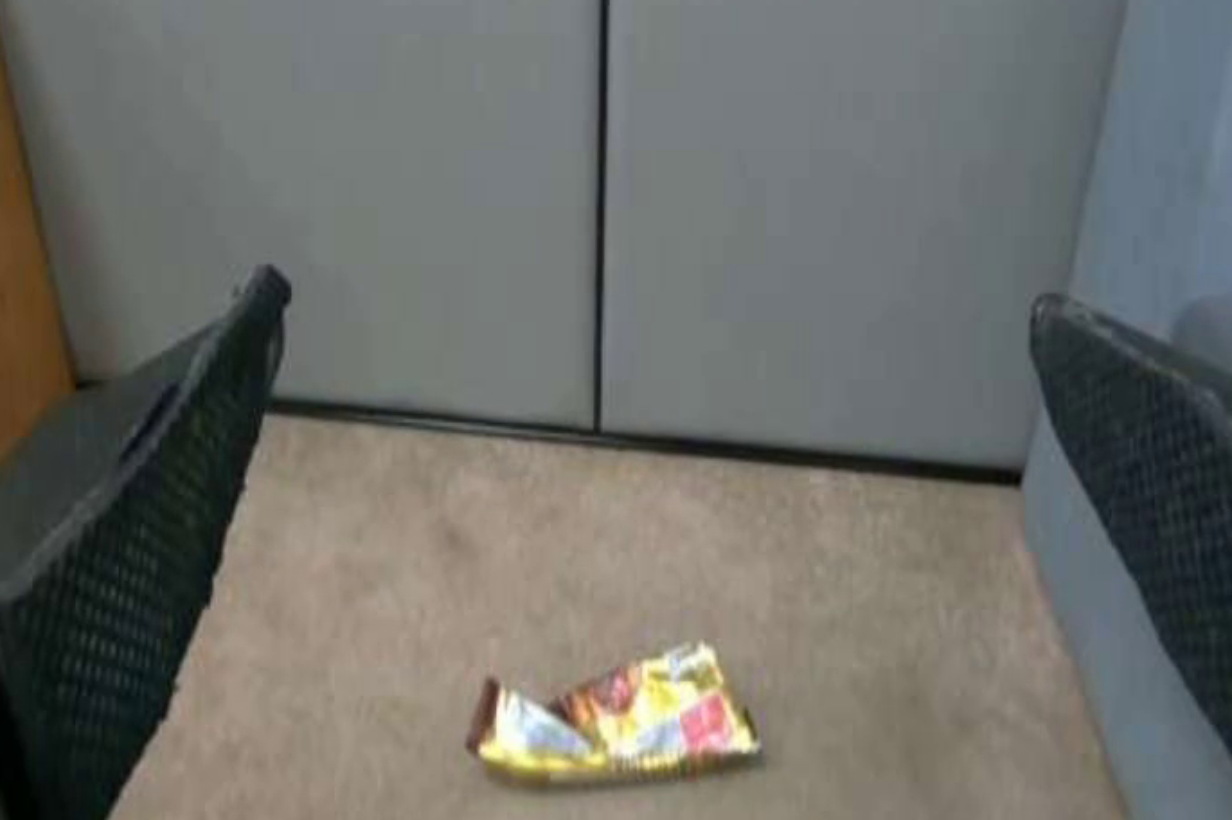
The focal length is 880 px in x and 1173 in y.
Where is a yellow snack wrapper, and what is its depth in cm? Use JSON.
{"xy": [617, 720], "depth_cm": 61.4}
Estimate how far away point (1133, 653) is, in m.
0.589
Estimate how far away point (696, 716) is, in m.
0.616
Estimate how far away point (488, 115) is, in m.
0.770
